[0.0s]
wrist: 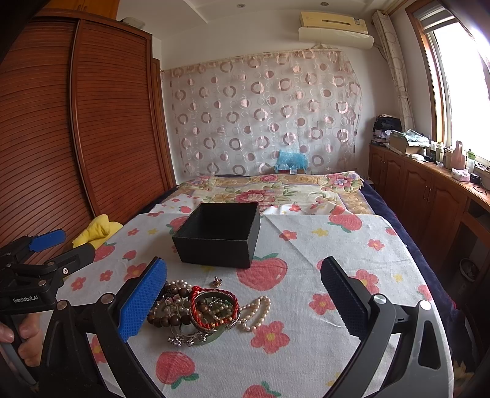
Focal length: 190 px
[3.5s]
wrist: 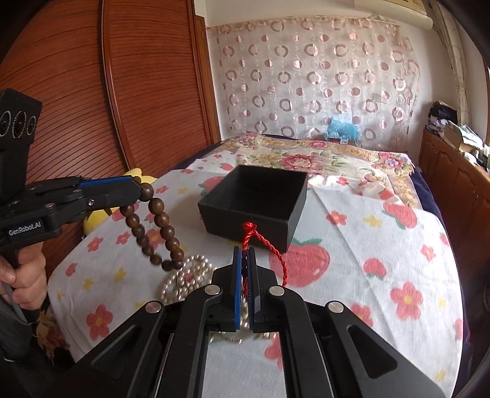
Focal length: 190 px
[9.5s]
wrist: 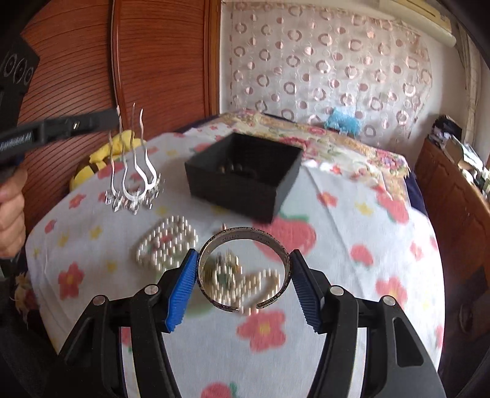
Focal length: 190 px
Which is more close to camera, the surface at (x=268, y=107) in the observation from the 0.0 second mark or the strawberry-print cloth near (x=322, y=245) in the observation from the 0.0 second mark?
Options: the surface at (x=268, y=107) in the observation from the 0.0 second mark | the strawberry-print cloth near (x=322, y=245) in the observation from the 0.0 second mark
the strawberry-print cloth near (x=322, y=245) in the observation from the 0.0 second mark
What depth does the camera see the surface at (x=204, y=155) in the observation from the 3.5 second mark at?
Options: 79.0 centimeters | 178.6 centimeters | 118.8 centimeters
118.8 centimeters
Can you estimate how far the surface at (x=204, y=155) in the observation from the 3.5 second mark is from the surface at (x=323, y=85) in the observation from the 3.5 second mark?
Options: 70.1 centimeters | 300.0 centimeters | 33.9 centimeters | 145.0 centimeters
145.0 centimeters
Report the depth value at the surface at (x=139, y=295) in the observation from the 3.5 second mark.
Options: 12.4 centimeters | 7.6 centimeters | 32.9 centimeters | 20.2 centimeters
20.2 centimeters
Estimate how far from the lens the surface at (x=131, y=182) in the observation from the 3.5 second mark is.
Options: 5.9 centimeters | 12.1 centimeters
12.1 centimeters
